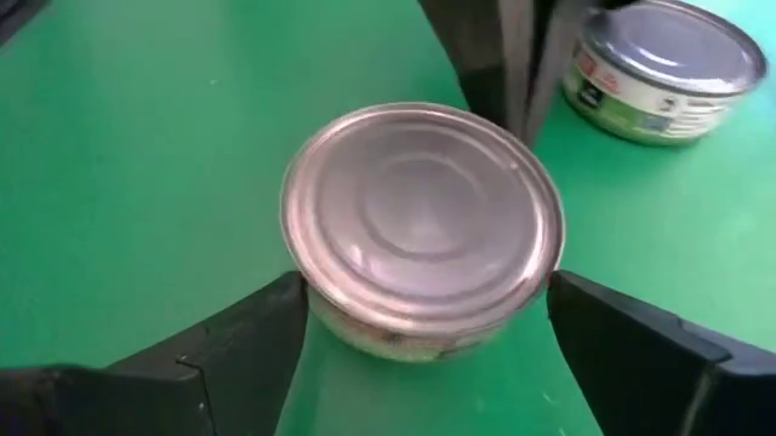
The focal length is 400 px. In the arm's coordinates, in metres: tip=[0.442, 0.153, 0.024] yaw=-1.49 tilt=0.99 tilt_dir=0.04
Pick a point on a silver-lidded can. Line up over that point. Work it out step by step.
Silver-lidded can: pixel (422, 224)
Going straight down, the gripper lands at: (429, 286)
Error right in the picture ≈ -0.002 m
Error up in the picture ≈ 0.016 m
Picture right, in the arm's axes = (cos(yaw), sin(yaw)) = (cos(-1.49), sin(-1.49)) = (0.081, -0.997)
Picture up, in the arm's axes = (-sin(yaw), cos(yaw)) = (0.997, 0.081)
Move = error right × picture right + error up × picture up = -0.002 × (0.081, -0.997) + 0.016 × (0.997, 0.081) = (0.016, 0.003) m
Goal = tip + move = (0.442, 0.153) + (0.016, 0.003) = (0.458, 0.156) m
Length of the move = √(0.016² + 0.003²) = 0.016 m
Lined up already (within 0.02 m)? 0.016 < 0.02, so yes
